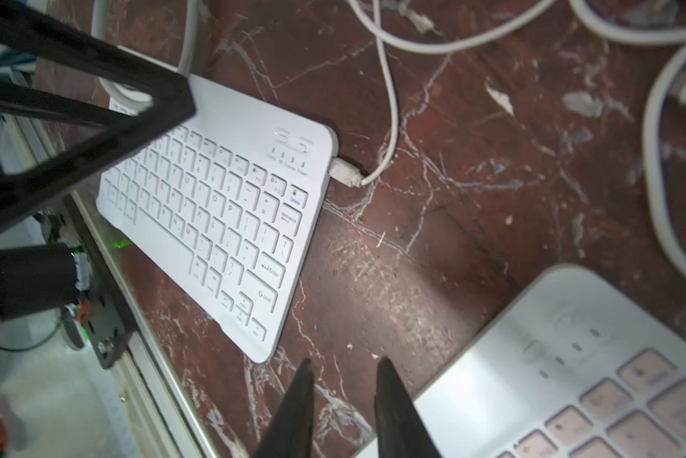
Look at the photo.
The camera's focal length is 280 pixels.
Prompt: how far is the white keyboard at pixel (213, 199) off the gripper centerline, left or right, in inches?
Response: Best guess: 3.7 in to the left.

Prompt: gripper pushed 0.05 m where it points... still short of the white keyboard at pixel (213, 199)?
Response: Yep.

